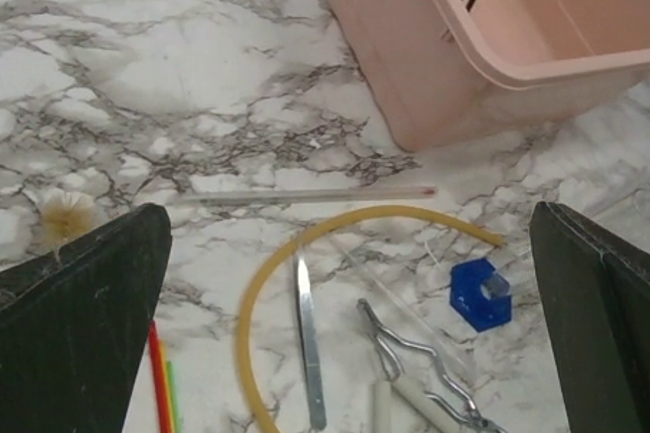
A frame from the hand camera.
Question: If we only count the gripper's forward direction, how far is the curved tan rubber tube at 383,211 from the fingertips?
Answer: 17.5cm

